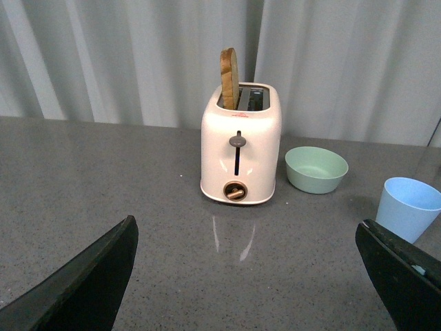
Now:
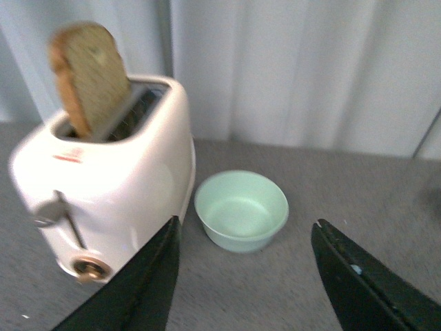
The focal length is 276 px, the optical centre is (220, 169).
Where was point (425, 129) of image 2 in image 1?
[435, 121]
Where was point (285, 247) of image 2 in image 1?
[346, 193]
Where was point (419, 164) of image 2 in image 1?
[433, 150]
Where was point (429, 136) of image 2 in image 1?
[439, 127]
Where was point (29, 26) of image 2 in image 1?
[156, 56]
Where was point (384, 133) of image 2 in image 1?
[405, 126]
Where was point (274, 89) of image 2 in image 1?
[323, 95]
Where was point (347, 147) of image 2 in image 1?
[377, 138]
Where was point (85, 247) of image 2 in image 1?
[237, 173]
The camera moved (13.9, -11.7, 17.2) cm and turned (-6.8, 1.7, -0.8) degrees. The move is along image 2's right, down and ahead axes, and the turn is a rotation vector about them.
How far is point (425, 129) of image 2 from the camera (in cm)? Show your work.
In image 1: (435, 121)
Lens distortion: small
Without the rotation = (435, 121) rotated by (6.8, -1.7, 0.8) degrees = (429, 91)
Parallax in y = 91 - 129 = -38 px
Pixels from centre = 91 - 169 = -78 px
Depth = (focal length · move down - pixels from centre · move ahead) / parallax = (276 · (-11.7) - (-78) · 17.2) / (-38) = (-3229.2 - (-1341.6)) / (-38) = -1887.6 / (-38) = 49.7 cm
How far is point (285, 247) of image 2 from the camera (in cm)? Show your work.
In image 1: (346, 193)
Lens distortion: small
Without the rotation = (346, 193) rotated by (6.8, -1.7, 0.8) degrees = (336, 162)
Parallax in y = 162 - 247 = -85 px
Pixels from centre = 162 - 169 = -7 px
Depth = (focal length · move down - pixels from centre · move ahead) / parallax = (276 · (-11.7) - (-7) · 17.2) / (-85) = (-3229.2 - (-120.4)) / (-85) = -3108.8 / (-85) = 36.6 cm
